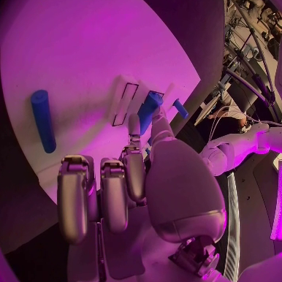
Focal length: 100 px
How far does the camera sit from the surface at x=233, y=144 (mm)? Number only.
264
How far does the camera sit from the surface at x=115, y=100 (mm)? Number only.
115
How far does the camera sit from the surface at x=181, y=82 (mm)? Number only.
196
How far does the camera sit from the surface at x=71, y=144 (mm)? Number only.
113
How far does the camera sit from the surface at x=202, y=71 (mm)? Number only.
226
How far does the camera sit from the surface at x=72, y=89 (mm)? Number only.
75
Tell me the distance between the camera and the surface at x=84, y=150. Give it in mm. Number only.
141
